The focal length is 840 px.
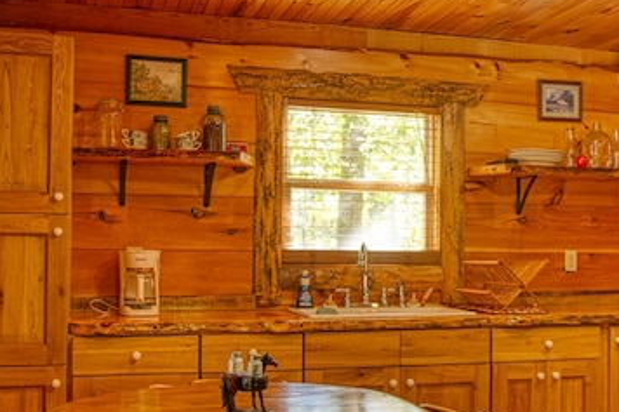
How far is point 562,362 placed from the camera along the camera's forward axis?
3920 mm

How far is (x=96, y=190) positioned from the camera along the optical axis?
4.05m

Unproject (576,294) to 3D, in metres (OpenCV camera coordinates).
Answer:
(1.49, 0.49, 4.55)

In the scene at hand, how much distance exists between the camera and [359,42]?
4.40 m

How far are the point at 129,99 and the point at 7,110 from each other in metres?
0.66

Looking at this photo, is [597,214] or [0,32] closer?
[0,32]

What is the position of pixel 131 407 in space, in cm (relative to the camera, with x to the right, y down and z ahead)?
(-49, 56, 236)

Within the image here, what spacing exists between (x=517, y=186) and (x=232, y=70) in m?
1.64

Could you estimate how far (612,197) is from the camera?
4.65 m

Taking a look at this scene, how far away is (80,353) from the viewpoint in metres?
3.51

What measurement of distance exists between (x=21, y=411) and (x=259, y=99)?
180 cm

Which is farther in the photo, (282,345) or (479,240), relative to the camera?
(479,240)

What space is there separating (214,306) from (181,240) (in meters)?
0.36

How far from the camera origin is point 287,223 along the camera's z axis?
168 inches

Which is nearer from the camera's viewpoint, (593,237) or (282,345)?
(282,345)

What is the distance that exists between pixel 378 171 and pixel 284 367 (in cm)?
126

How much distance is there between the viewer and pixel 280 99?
425 centimetres

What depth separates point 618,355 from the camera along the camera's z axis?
398 centimetres

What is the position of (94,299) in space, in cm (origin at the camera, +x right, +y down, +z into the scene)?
(-100, 44, 402)

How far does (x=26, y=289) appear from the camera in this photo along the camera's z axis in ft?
11.7

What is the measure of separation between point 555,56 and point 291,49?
1508 mm
